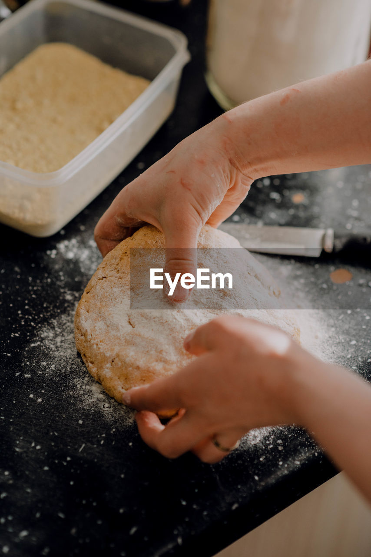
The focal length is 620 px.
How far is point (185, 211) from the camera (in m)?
0.50
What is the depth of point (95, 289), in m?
0.55
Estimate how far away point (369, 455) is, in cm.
38.2
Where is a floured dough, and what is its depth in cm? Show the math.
Location: (160, 330)
Endpoints: (76, 343), (271, 278)
Size in pixels = sqrt((271 - 76)**2 + (343 - 278)**2) = 206 px
Physical size ~ 17.5 cm
Depth = focal length * physical size / size in pixels = 620 * 17.5 / 206 = 52.7 cm
